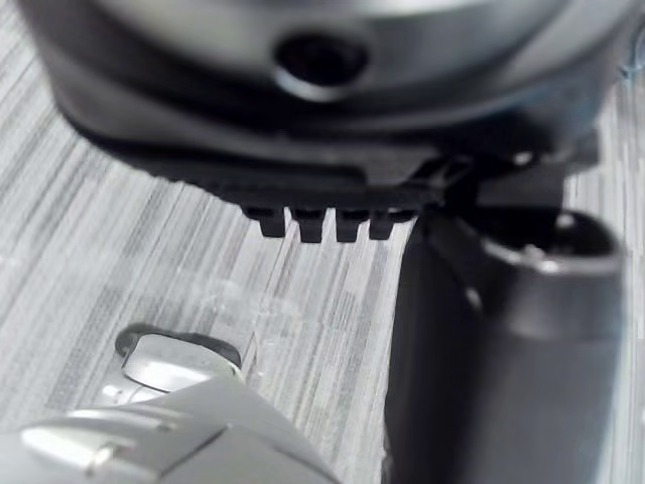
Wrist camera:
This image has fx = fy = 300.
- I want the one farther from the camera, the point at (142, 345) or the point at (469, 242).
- the point at (142, 345)
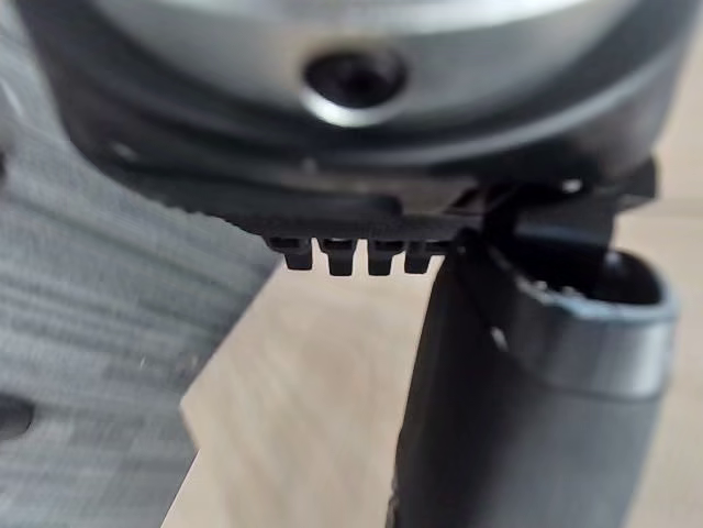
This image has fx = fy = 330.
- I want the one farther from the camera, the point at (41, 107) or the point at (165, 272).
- the point at (165, 272)
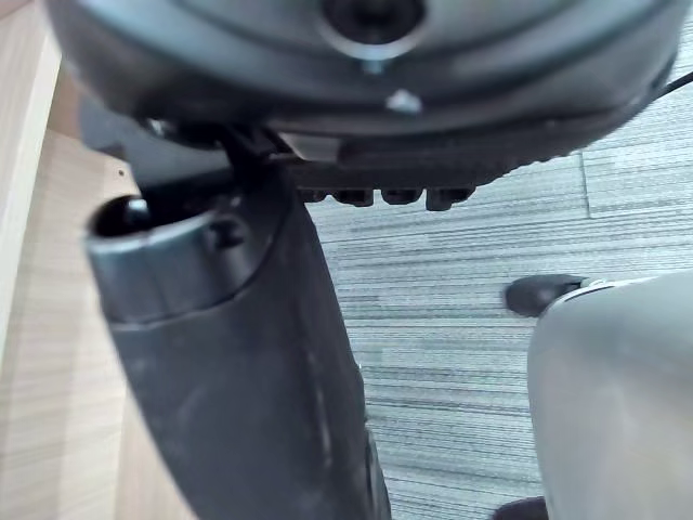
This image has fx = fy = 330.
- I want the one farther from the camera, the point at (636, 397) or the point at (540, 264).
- the point at (540, 264)
